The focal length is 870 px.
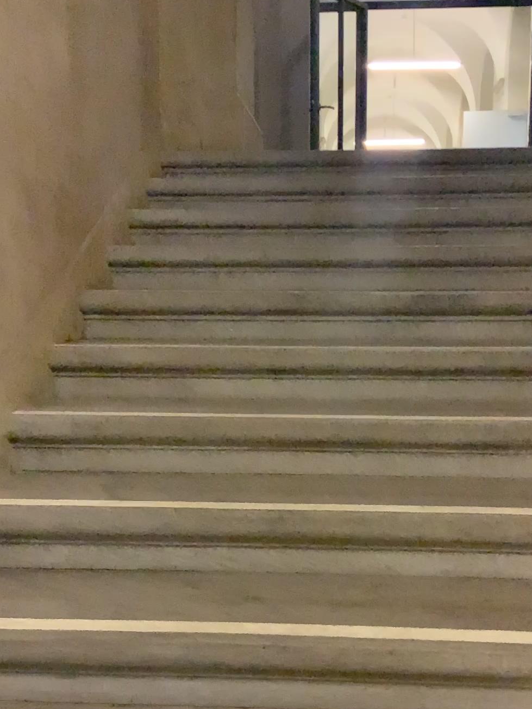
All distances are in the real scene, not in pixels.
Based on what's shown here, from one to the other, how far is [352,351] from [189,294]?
0.62 metres

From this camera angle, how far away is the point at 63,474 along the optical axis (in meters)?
2.17

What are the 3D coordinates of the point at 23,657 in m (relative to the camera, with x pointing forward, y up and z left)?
(1.65, -0.58, 0.47)

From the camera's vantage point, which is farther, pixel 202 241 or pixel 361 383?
pixel 202 241

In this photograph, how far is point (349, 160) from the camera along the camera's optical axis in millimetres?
3936

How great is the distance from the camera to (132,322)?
2.76 meters

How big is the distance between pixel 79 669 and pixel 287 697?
0.41 m

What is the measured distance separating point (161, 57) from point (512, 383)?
2.23 meters

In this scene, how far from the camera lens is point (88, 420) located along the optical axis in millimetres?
2332

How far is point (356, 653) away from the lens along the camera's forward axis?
61.7 inches

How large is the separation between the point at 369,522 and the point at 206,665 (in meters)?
0.49

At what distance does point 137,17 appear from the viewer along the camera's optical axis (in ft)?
11.6

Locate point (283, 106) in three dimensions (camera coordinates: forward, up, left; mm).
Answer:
(5073, 1418, -104)

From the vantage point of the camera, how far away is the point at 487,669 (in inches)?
61.2

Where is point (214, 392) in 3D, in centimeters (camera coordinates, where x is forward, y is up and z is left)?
(243, -11, 14)

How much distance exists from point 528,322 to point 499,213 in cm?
78

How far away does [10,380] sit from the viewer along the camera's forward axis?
228 cm

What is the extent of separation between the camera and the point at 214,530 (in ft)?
6.28

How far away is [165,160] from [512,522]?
2528 millimetres
